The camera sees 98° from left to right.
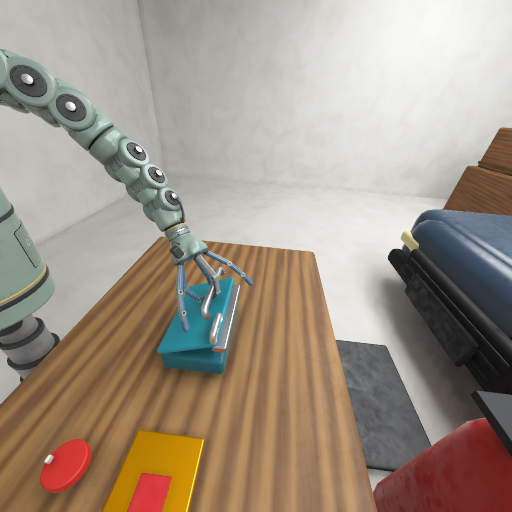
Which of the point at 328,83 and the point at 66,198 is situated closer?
the point at 66,198

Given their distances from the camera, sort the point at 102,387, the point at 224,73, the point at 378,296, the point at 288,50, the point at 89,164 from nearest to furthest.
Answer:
the point at 102,387
the point at 378,296
the point at 89,164
the point at 288,50
the point at 224,73

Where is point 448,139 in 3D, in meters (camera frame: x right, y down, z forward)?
(3.728, -2.256, 4.255)

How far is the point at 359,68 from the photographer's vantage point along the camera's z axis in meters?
3.808

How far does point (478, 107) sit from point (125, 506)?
6.339 meters

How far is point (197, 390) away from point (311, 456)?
27.8 cm

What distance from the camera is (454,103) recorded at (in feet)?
12.964

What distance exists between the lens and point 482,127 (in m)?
4.106

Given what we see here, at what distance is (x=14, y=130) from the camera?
2102 millimetres

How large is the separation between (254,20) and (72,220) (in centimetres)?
419.9

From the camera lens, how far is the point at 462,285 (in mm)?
1344

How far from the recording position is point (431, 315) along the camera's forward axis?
4.772ft

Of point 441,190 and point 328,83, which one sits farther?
point 441,190

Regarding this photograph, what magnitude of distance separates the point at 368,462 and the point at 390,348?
0.782 meters

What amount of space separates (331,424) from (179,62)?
17.870 feet

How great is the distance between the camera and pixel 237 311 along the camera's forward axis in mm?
740

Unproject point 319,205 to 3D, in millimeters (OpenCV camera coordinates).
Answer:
(1163, -925, 4022)

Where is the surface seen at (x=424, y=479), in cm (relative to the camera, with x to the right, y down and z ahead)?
(41.7, 55.3, 54.4)

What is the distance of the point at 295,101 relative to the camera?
4.143 m

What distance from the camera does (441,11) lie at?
3.367 meters

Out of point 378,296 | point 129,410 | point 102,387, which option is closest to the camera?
point 129,410

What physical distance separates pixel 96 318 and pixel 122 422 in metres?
0.340
